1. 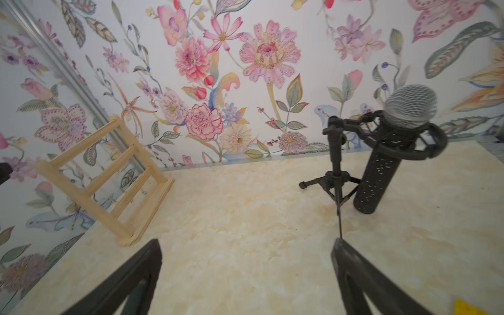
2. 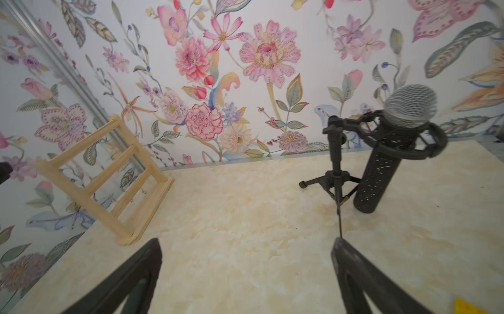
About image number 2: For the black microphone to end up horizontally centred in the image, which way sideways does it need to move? Left
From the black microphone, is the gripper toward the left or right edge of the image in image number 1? Left
